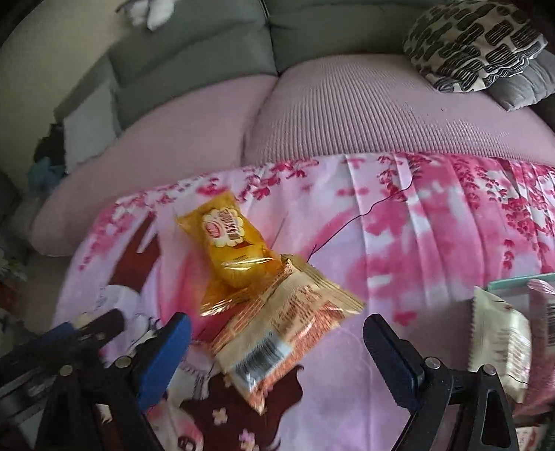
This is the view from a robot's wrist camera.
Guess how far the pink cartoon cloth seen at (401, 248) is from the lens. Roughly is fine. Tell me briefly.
Roughly 6 inches.
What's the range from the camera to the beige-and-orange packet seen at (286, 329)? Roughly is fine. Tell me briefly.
Close to 5 inches.
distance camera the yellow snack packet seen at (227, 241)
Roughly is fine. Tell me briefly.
Roughly 6 inches from the viewpoint.
